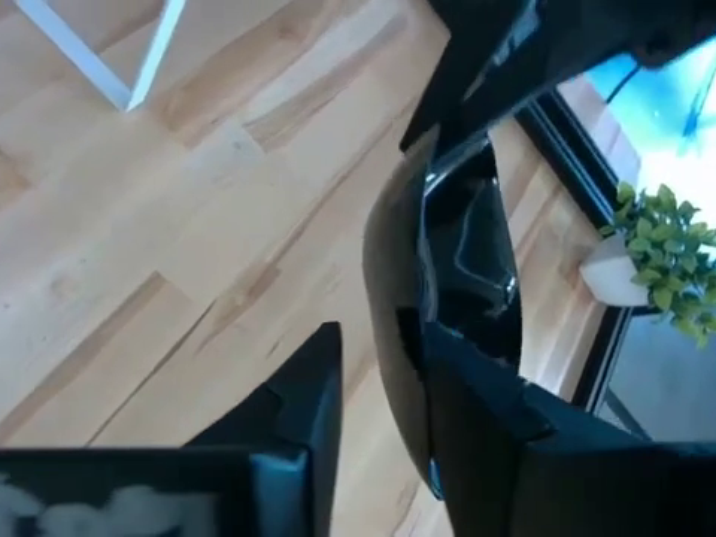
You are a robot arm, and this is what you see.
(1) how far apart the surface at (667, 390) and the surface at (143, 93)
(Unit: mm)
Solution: My estimate is 2617 mm.
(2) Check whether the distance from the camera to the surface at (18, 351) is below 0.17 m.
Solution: nope
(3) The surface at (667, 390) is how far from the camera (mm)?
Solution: About 2290 mm from the camera.
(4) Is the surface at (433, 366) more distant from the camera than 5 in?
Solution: nope
